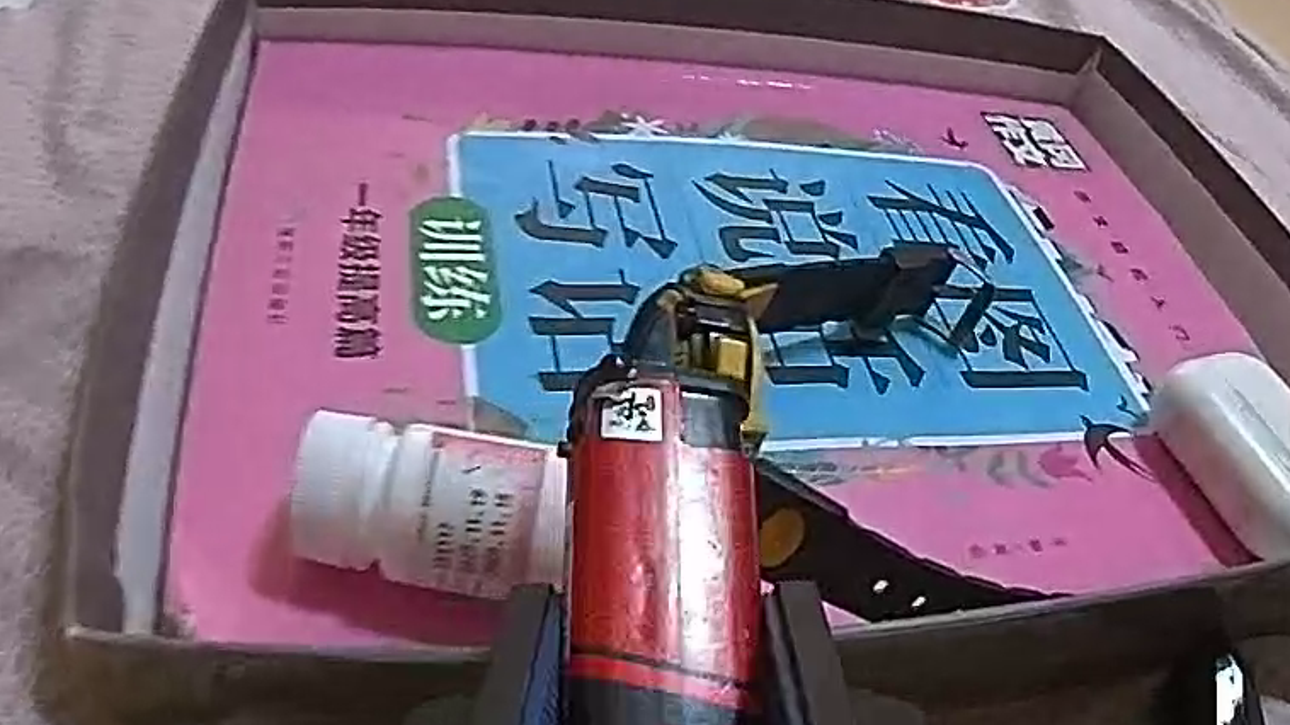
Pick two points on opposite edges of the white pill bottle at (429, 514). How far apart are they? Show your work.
Physical span ≈ 2.6 cm
Opposite edges: (418, 587), (443, 428)
Apparent span = √((443 - 418)² + (587 - 428)²) = 161 px
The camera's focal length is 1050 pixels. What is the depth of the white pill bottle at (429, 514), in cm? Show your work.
Distance from the camera = focal length · physical span / apparent span = 1050 · 2.6 / 161 = 17.0 cm
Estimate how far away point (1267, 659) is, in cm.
20.1
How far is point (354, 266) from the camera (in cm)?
22.9
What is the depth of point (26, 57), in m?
0.262
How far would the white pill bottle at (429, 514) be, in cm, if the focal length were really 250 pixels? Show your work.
Distance from the camera = focal length · physical span / apparent span = 250 · 2.6 / 161 = 4.0 cm
